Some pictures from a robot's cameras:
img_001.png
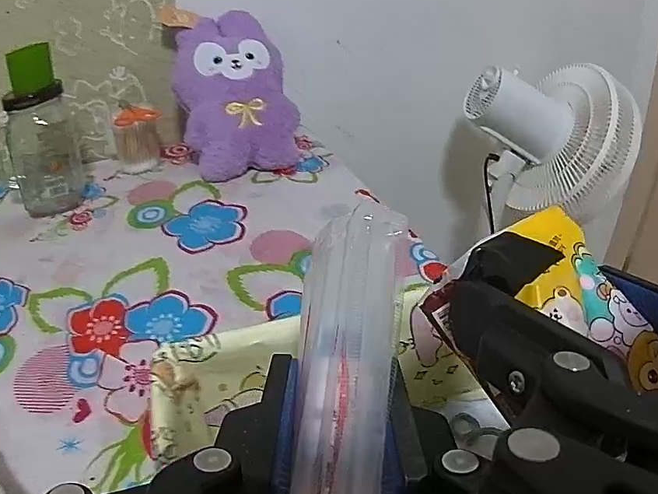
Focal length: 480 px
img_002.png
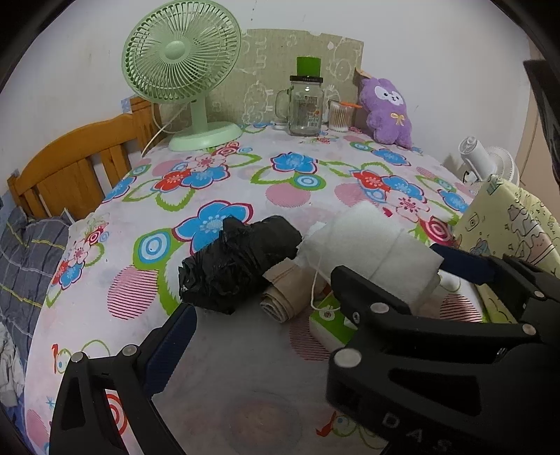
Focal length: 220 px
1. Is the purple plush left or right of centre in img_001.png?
left
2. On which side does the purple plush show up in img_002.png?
right
